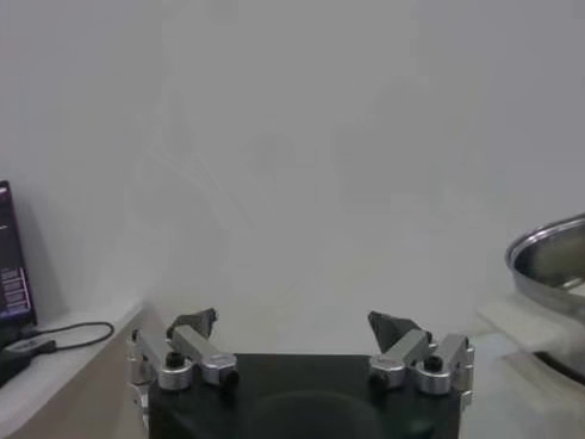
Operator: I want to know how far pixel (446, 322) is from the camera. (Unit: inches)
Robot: about 26.4 in
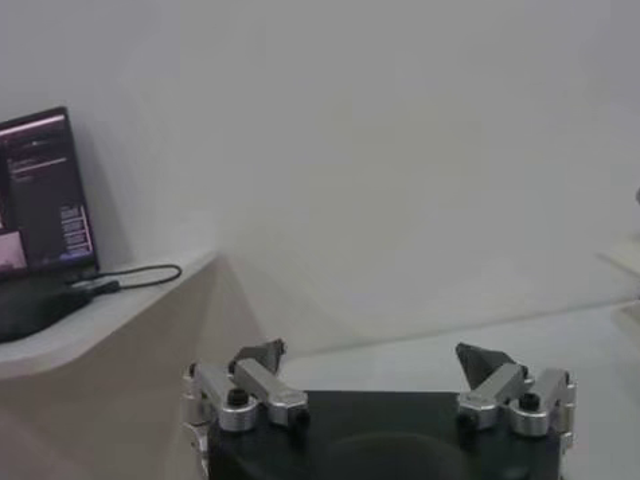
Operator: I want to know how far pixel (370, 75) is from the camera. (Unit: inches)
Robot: about 24.0 in
